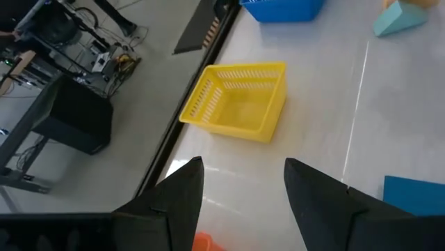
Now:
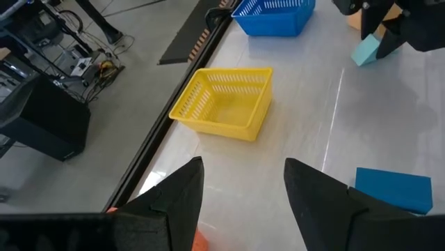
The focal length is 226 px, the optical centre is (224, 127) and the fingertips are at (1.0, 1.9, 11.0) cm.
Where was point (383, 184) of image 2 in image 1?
[417, 197]
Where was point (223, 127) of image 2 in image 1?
[236, 130]
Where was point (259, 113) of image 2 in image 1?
[273, 113]
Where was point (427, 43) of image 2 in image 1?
out of view
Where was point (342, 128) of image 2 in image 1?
[366, 126]
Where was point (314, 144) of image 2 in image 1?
[335, 146]
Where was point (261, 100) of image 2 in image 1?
[275, 99]
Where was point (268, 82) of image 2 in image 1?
[282, 77]
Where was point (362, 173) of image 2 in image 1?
[391, 183]
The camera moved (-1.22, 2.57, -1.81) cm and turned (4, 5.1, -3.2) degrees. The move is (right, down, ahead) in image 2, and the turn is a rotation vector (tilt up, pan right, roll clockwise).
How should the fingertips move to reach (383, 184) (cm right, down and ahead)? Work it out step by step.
Match in image 1: (417, 197)
Lens distortion: small
With the camera's turn undone = (417, 197) rotated by (-4, -5.1, 3.2) degrees = (384, 219)
Disparity in y = 219 - 184 = 35 px
Pixels from centre = 219 - 127 = 92 px
Depth = (focal length · move down - pixels from centre · move ahead) / disparity = (226 · 2.57 - 92 · (-1.81)) / 35 = (580.82 - (-166.52)) / 35 = 747.34 / 35 = 21.4 cm
Right of the camera = (x - centre x) · depth / focal length = (383 - 224) · 21.4 / 226 = 15.1 cm
Down from the camera = (y - centre y) · depth / focal length = (184 - 127) · 21.4 / 226 = 5.4 cm
Offset = (right, down, depth) - fingertips = (15.1, 5.4, 21.4) - (1.0, 1.9, 11.0) = (14.1, 3.5, 10.4) cm
Would closing now pinch that exact spot? no
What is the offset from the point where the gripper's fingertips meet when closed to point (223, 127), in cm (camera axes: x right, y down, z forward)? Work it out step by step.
Match in image 1: (236, 130)
Lens distortion: small
With the camera's turn undone = (236, 130) rotated by (-4, -5.1, 3.2) degrees = (215, 146)
Disparity in y = 146 - 127 = 19 px
Pixels from centre = 146 - 127 = 19 px
Depth = (focal length · move down - pixels from centre · move ahead) / disparity = (226 · 2.57 - 19 · (-1.81)) / 19 = (580.82 - (-34.39)) / 19 = 615.21 / 19 = 32.4 cm
Right of the camera = (x - centre x) · depth / focal length = (223 - 224) · 32.4 / 226 = -0.1 cm
Down from the camera = (y - centre y) · depth / focal length = (127 - 127) · 32.4 / 226 = 0.0 cm
Offset = (right, down, depth) - fingertips = (-0.1, 0.0, 32.4) - (1.0, 1.9, 11.0) = (-1.1, -1.9, 21.4) cm
Would closing now pinch that exact spot? no
